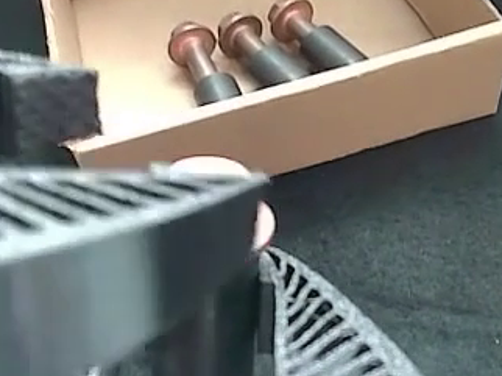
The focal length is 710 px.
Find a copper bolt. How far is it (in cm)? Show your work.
Position in the image: (194, 42)
Opposite edges: (169, 52), (214, 50)
Apparent size = sqrt((214 - 169)**2 + (52 - 50)**2) = 45 px
Physical size ~ 2.0 cm
Distance = focal length * physical size / apparent size = 710 * 2.0 / 45 = 31.6 cm
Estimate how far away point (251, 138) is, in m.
0.26
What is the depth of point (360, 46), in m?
0.32
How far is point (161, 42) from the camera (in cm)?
34.3
